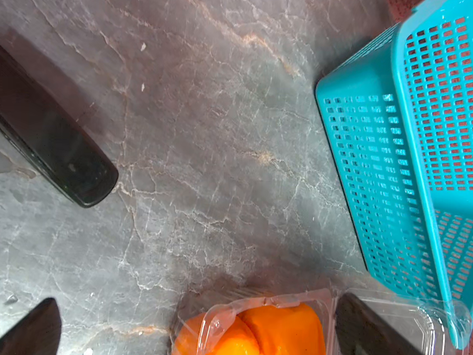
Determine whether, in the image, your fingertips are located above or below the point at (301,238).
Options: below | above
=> below
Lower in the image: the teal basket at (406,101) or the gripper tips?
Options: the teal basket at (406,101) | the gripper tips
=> the gripper tips
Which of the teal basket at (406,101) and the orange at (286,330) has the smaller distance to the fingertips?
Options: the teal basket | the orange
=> the orange
